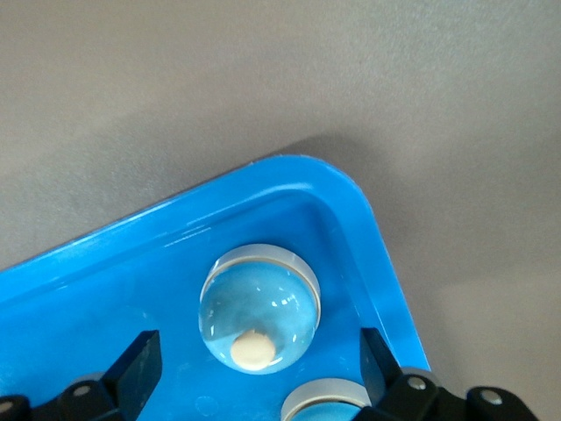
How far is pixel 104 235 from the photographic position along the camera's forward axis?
160 mm

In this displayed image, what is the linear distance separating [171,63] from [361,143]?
97mm

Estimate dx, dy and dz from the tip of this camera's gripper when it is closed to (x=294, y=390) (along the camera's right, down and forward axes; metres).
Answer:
(0.018, 0.049, 0.041)

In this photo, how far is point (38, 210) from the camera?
0.608 ft

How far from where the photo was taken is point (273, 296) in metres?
0.148

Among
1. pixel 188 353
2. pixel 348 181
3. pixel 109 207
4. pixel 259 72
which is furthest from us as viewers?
pixel 188 353

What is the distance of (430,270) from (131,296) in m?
0.168

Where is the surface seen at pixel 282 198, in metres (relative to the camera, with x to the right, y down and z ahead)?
(0.000, -0.006, 0.166)

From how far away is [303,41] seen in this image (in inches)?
5.91

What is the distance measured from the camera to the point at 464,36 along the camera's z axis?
5.70 inches

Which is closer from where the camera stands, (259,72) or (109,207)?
(259,72)

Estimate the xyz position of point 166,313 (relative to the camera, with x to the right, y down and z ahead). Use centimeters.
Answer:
(-6.8, 6.0, 19.8)

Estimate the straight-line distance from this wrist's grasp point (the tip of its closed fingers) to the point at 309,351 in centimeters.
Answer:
4.8

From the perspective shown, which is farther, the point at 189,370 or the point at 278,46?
the point at 189,370

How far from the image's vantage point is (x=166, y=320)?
0.200 meters

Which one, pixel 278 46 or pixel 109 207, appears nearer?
pixel 278 46

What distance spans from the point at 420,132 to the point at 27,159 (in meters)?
0.200

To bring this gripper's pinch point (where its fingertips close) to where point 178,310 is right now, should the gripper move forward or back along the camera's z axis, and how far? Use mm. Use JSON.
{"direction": "forward", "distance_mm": 33}

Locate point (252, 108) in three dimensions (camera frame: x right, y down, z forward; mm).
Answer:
(-14, -49, 161)

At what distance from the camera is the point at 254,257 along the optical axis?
167 millimetres

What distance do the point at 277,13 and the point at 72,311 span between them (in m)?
0.201

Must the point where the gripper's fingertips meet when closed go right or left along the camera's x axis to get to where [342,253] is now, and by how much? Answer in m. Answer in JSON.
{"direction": "right", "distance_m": 0.040}

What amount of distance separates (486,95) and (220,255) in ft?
0.492

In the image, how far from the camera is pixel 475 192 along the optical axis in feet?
0.541

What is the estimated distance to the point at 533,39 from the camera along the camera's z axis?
0.143 meters

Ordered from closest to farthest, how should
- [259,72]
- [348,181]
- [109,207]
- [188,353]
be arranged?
[348,181], [259,72], [109,207], [188,353]

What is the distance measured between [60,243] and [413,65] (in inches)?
8.09
